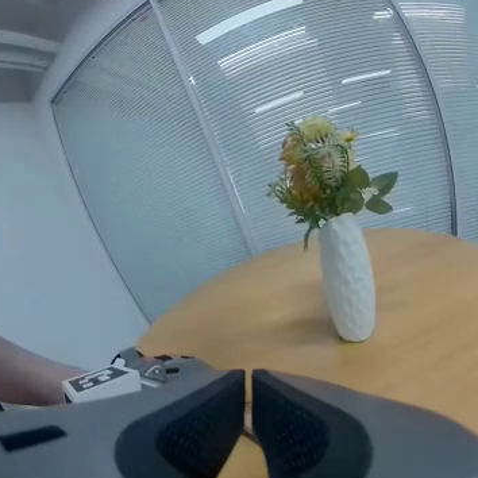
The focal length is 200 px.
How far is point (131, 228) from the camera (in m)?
1.22
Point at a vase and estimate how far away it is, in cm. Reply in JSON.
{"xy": [349, 280], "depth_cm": 25.7}
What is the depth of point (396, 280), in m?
0.40
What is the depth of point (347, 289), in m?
0.26
